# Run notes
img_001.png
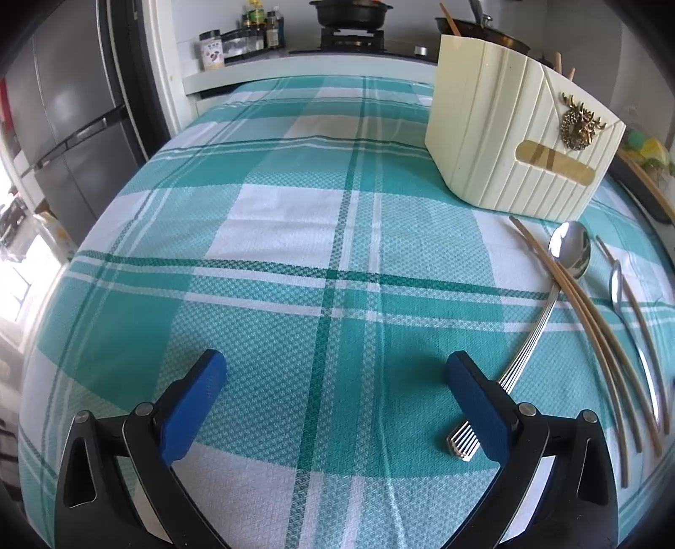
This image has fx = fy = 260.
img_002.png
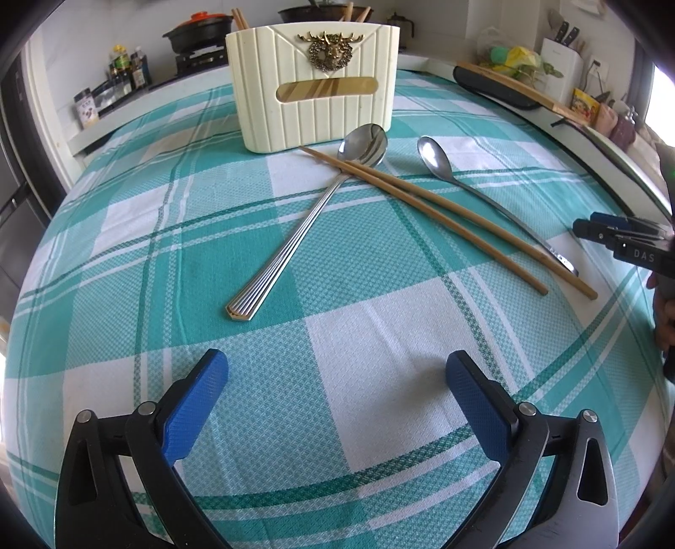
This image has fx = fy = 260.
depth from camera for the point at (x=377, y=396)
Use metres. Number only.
0.102

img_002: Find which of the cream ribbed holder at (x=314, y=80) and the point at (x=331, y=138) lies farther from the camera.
point at (x=331, y=138)

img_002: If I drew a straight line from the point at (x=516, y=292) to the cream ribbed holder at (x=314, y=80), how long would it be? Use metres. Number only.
0.225

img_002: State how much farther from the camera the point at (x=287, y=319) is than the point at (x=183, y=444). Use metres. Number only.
0.062

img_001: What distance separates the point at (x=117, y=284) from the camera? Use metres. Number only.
0.134

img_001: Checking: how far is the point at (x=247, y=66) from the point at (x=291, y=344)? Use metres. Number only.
0.602

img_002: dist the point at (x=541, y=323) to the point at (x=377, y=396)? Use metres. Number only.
0.108

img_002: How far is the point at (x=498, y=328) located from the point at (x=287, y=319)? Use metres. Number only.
0.110

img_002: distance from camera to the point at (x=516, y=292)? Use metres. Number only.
0.131

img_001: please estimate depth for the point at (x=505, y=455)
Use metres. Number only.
0.051

